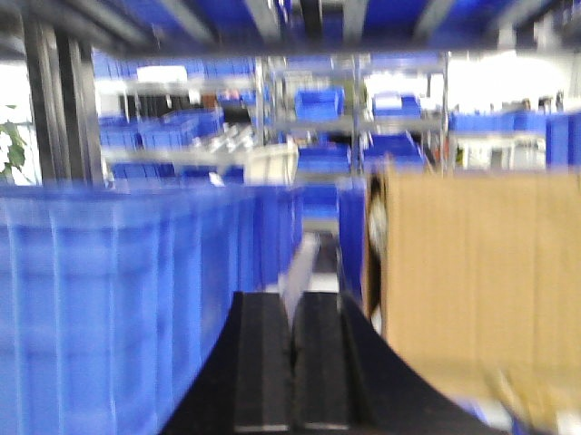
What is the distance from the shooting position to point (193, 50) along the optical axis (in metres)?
1.035

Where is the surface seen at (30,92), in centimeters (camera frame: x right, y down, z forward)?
(-53.9, -23.2, 92.3)

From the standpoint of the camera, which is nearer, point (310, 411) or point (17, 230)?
point (310, 411)

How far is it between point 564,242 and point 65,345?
34.8 centimetres

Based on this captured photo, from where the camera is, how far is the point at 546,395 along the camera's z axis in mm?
346

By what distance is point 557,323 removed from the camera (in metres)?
0.339

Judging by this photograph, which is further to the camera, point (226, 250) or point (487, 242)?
point (226, 250)

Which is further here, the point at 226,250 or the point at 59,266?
the point at 226,250

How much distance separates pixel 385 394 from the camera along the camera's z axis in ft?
0.248

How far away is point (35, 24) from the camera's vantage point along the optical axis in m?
0.919

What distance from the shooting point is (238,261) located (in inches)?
21.88

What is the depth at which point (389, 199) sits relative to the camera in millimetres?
361

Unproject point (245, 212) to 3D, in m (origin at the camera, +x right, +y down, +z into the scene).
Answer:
(-0.061, 0.010, 0.577)

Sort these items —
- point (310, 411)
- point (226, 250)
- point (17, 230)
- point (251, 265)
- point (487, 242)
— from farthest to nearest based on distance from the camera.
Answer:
point (251, 265)
point (226, 250)
point (487, 242)
point (17, 230)
point (310, 411)

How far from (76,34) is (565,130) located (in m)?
1.086

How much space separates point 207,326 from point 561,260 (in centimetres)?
31.2

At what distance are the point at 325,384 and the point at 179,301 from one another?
294 millimetres

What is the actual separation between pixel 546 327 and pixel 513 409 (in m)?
0.070

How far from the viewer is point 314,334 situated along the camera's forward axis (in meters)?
0.098

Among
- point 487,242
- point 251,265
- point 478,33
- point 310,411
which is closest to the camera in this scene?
point 310,411

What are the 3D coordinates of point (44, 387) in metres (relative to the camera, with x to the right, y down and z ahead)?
(-0.148, 0.109, 0.269)

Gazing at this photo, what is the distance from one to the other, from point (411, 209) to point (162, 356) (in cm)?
21.9

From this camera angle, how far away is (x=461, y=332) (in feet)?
1.159
